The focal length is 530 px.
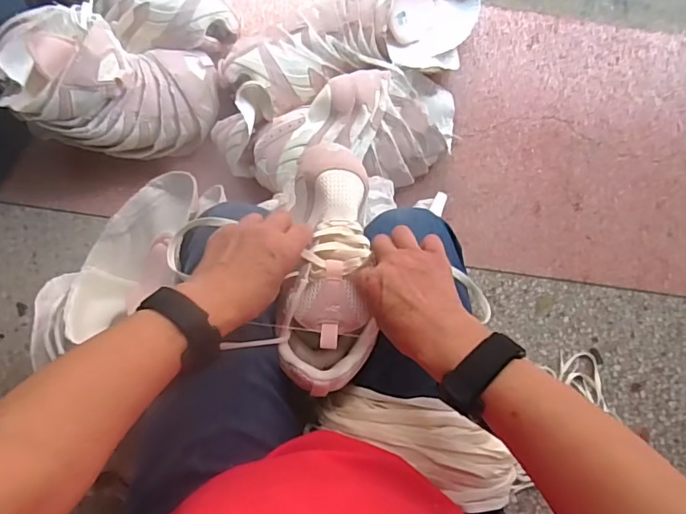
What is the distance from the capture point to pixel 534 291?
96.6 centimetres

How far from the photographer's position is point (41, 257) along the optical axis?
91.1 cm

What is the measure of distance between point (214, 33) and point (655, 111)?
34.39 inches

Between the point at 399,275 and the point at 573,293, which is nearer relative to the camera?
the point at 399,275

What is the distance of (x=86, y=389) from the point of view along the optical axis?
30.4cm

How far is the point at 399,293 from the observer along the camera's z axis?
422mm

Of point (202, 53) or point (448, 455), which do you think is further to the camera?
point (202, 53)

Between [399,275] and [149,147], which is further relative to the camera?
[149,147]

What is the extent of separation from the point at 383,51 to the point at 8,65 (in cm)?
54.8

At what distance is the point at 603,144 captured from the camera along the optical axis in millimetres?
1034

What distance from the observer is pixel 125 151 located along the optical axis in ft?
2.867

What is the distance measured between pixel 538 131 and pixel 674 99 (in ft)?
1.033

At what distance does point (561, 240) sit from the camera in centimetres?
98.2

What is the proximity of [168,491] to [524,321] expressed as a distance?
70.3cm

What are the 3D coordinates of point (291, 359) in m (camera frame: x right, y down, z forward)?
(-0.048, 0.096, 0.492)

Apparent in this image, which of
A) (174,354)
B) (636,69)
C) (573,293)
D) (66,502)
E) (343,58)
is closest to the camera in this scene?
(66,502)

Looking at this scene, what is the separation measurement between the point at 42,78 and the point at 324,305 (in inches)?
23.25

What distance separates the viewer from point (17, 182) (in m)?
0.915

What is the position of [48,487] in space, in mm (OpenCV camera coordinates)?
(-156, 122, 275)

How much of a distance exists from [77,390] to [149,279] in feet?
1.097

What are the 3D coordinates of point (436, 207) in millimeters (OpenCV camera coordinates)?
(143, -76, 813)

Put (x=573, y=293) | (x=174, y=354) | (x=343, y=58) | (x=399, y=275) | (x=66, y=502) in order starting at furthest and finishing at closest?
(x=573, y=293)
(x=343, y=58)
(x=399, y=275)
(x=174, y=354)
(x=66, y=502)

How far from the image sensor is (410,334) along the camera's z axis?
16.04 inches
